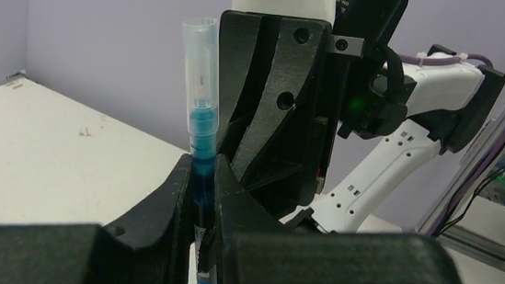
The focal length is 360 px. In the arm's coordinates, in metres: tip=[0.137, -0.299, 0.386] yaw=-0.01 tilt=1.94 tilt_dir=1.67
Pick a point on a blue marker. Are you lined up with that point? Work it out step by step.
Blue marker: pixel (200, 32)
Spot straight below the gripper: below the picture
Error right in the picture ≈ -0.015 m
Error up in the picture ≈ -0.011 m, ignoring height (the point only appears above the landing spot because of the viewpoint)
Picture right, in the arm's axes = (cos(yaw), sin(yaw)) = (cos(-0.01), sin(-0.01)) = (1.000, -0.010)
Picture up, in the arm's axes = (-sin(yaw), cos(yaw)) = (0.010, 1.000)
Move = error right × picture right + error up × picture up = -0.015 × (1.000, -0.010) + (-0.011) × (0.010, 1.000) = (-0.015, -0.011) m
Target = tip + move = (0.137, -0.299) + (-0.015, -0.011) = (0.122, -0.310) m
Distance to move = √((-0.015)² + (-0.011)²) = 0.019 m
Lined up (within 0.02 m)? 0.019 < 0.02, so yes
